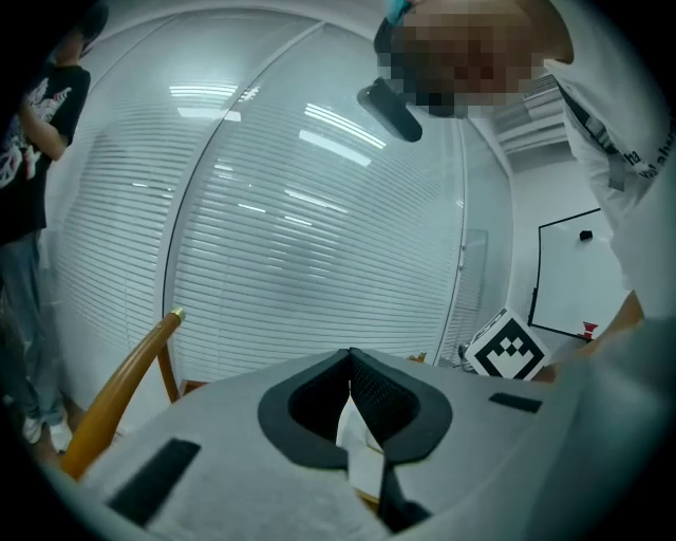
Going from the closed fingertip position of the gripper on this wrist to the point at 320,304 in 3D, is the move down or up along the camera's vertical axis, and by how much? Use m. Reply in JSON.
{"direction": "down", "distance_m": 0.052}

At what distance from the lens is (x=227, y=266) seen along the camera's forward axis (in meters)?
0.37

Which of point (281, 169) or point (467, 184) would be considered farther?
point (467, 184)

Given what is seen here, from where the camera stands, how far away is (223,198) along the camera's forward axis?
13.47 inches

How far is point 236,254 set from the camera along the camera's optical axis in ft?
1.22

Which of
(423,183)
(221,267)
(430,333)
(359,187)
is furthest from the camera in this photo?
(430,333)

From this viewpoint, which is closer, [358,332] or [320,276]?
[320,276]

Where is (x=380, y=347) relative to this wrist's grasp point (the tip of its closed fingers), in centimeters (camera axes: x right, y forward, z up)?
(13.9, 46.5, -24.6)

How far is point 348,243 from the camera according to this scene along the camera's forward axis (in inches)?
19.19

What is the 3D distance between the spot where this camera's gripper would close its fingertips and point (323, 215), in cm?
40.7

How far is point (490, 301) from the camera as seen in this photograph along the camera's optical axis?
90.0cm

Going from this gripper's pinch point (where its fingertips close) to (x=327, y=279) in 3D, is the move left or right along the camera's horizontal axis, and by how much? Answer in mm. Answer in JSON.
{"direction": "left", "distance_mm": 52}

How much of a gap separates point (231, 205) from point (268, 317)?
12.63 inches

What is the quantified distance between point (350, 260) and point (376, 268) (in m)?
0.10

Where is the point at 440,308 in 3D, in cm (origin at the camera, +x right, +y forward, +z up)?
(47.2, 68.8, -18.4)

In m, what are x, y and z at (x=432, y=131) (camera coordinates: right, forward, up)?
(0.467, 0.610, 0.721)

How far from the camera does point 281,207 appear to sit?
1.327 feet

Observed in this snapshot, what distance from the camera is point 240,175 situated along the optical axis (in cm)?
35.0

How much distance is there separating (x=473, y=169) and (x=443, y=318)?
953 mm

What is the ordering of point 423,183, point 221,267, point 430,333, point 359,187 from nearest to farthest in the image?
point 221,267 < point 359,187 < point 423,183 < point 430,333

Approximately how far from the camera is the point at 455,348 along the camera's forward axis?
767 mm

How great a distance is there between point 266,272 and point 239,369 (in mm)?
317

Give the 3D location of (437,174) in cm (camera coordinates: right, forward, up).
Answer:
(44.8, 62.4, 44.8)

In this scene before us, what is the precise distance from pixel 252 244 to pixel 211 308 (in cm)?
20.8

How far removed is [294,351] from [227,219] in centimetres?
42.4

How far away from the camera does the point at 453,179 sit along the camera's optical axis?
0.67 m
